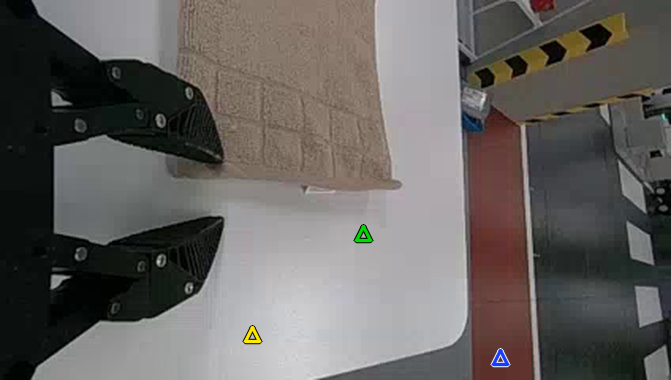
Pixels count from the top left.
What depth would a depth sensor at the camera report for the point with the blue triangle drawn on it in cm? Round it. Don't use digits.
Two hundred ten centimetres
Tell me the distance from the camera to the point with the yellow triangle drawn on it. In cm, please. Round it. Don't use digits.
Twenty-one centimetres
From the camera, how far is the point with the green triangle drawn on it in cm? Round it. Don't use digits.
Twenty-nine centimetres
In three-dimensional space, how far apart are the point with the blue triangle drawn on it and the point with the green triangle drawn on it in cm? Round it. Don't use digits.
Two hundred twenty-nine centimetres
